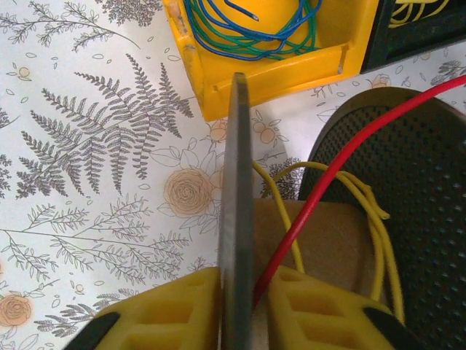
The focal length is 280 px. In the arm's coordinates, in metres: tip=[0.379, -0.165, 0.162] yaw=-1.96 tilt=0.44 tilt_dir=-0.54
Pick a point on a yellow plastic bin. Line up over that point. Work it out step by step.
Yellow plastic bin: at (345, 21)
Spot straight below the gripper: (227, 213)
Offset right in the image ~ 0.079 m
Offset up in the image ~ 0.134 m
Image right, in the arm's axes = (cos(yaw), sin(yaw)) = (cos(-1.96), sin(-1.96)) = (-0.379, -0.925)
Image up, in the arm's axes = (-sin(yaw), cos(yaw)) = (0.925, -0.379)
Move = offset right * image right + offset up * image up = 0.079 * (-0.379, -0.925) + 0.134 * (0.925, -0.379) = (0.094, -0.124) m
New position = tip + move = (0.379, -0.165) + (0.094, -0.124) = (0.473, -0.289) m
Length of the move = sqrt(0.094**2 + (-0.124)**2) = 0.156 m
Lined up before moving (within 0.02 m)? 0.156 >= 0.02, so no
